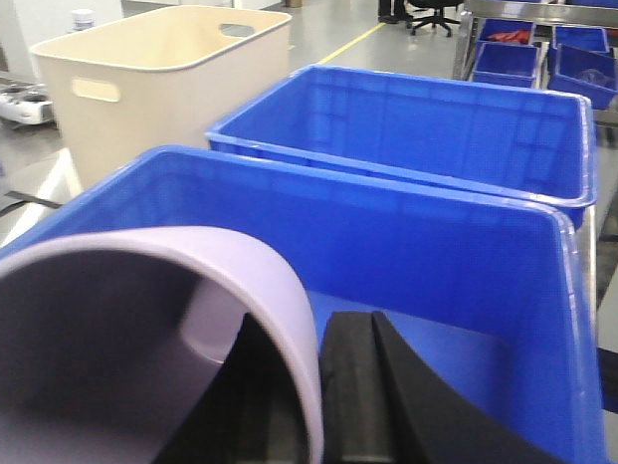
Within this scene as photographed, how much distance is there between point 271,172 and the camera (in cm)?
50.5

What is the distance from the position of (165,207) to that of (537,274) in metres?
0.39

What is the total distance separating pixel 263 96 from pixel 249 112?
5.0cm

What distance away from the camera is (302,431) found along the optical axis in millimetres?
83

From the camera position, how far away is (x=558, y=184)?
2.049ft

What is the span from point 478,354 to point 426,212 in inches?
6.14

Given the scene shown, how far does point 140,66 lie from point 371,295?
0.58 meters

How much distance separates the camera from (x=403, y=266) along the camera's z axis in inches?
20.06

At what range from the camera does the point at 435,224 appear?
18.55 inches

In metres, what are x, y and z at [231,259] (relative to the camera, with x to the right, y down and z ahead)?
(-0.016, 0.006, 0.104)

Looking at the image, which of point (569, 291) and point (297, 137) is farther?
point (297, 137)

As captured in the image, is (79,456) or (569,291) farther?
(569,291)

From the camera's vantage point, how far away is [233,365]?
98mm

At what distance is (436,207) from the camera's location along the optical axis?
1.515 ft

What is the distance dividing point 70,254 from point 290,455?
0.224 feet

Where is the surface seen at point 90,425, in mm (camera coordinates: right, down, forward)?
(-56, 49, 128)

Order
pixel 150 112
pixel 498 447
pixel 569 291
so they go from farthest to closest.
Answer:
pixel 150 112 > pixel 569 291 > pixel 498 447

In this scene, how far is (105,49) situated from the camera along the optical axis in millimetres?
764

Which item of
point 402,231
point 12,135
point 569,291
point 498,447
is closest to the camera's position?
point 498,447

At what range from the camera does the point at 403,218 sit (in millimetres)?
480

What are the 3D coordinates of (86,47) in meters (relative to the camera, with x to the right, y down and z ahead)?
(-0.330, -0.274, 0.727)

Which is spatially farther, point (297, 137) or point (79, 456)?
point (297, 137)

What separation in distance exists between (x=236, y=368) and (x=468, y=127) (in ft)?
2.36
